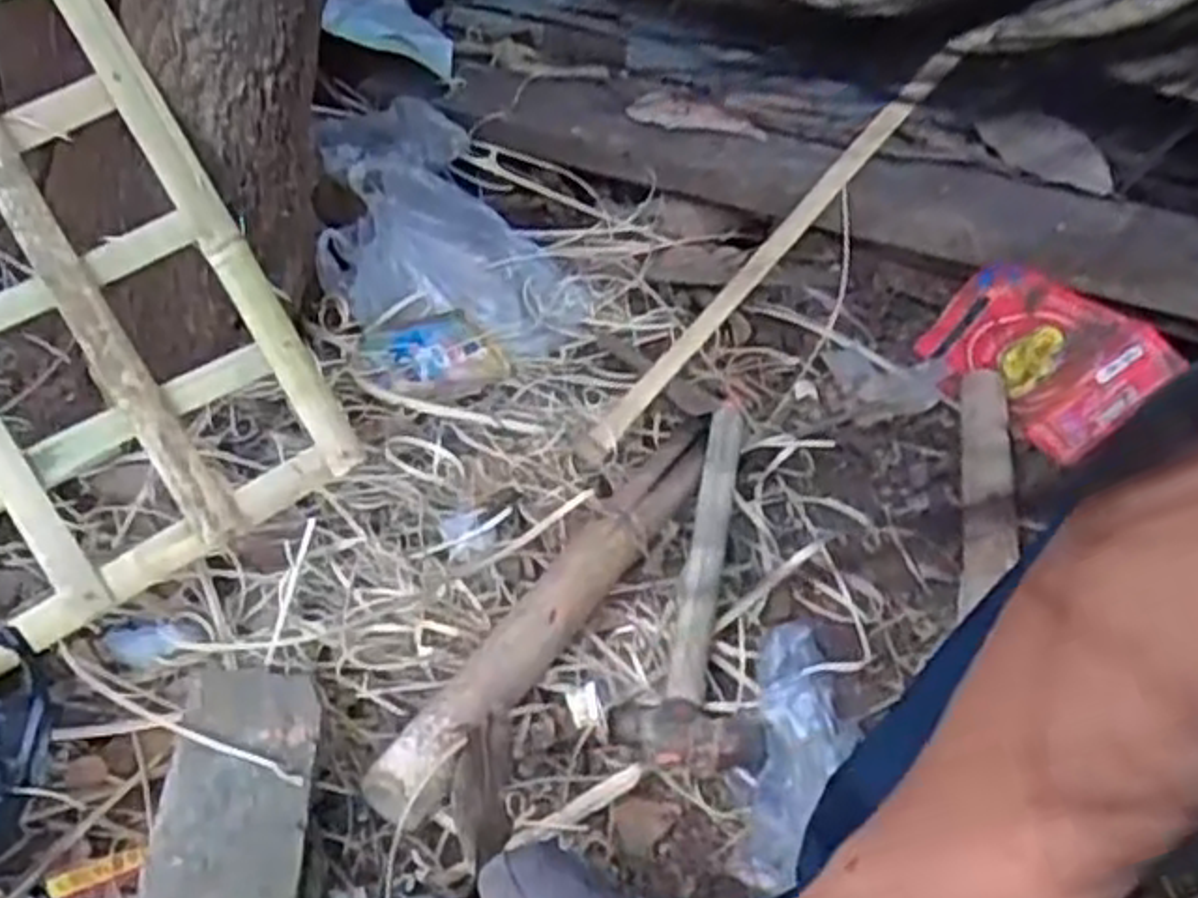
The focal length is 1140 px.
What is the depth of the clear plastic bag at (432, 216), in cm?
111.6
